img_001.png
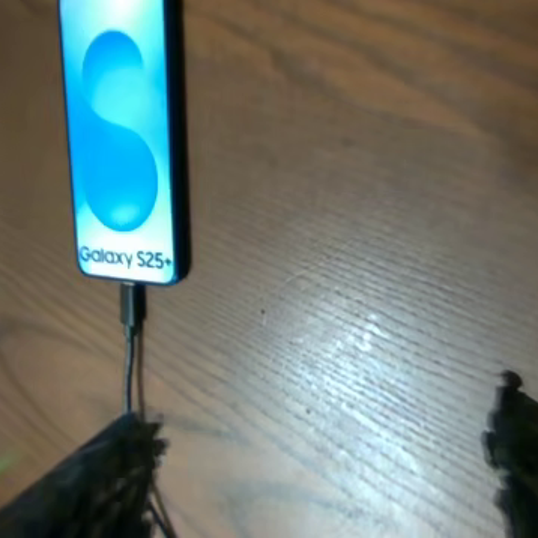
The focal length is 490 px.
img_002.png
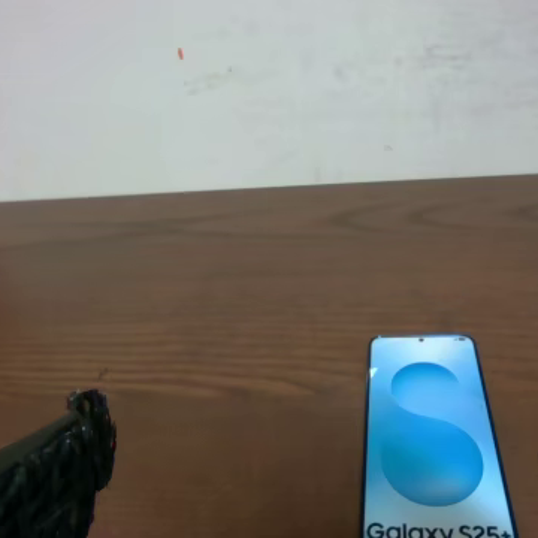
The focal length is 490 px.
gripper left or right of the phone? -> left
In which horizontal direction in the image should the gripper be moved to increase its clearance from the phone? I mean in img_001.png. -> right
